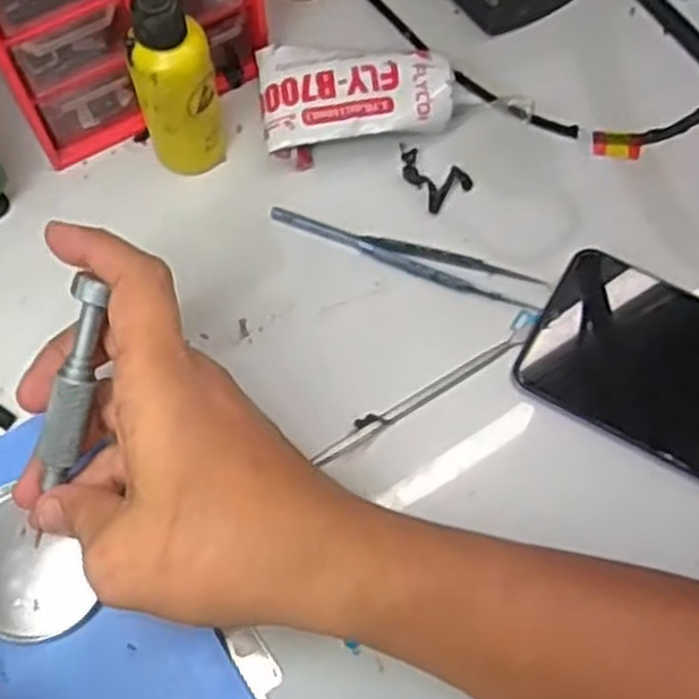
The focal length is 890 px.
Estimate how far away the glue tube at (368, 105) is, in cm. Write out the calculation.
Opposite edges: (260, 102), (454, 81)
True span parallel to the image plane ~ 9.7 cm
Apparent span = sqrt((454 - 260)**2 + (102 - 81)**2) = 195 px
Depth = focal length * true span / apparent span = 890 * 9.7 / 195 = 44.3 cm
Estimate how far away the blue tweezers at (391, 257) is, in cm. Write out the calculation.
Opposite edges: (273, 208), (544, 285)
True span parallel to the image plane ~ 13.4 cm
Apparent span = sqrt((544 - 273)**2 + (285 - 208)**2) = 282 px
Depth = focal length * true span / apparent span = 890 * 13.4 / 282 = 42.3 cm
